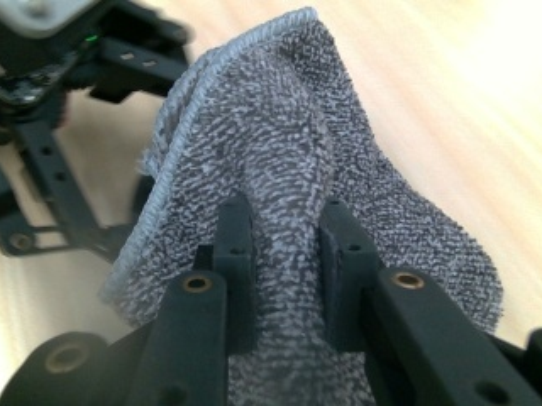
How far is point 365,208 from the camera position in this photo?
0.435 ft

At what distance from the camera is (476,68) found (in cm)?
24.2

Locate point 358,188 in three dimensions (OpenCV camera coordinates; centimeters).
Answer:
(3.1, -0.5, 13.6)

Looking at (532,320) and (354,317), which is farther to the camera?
(532,320)

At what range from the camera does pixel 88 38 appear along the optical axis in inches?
5.43

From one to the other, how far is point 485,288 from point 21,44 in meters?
0.167

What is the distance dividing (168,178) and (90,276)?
0.341ft

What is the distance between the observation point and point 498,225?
0.642ft

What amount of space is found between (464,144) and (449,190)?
0.109 ft

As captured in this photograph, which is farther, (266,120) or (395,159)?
(395,159)

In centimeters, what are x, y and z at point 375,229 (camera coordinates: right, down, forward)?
(3.5, 0.9, 12.8)

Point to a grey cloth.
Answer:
[312,170]

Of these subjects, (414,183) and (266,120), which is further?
(414,183)

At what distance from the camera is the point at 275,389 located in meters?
0.079

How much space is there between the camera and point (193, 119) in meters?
0.103

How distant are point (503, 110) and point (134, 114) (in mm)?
220

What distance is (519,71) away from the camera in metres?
0.242

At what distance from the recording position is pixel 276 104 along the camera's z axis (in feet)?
0.347
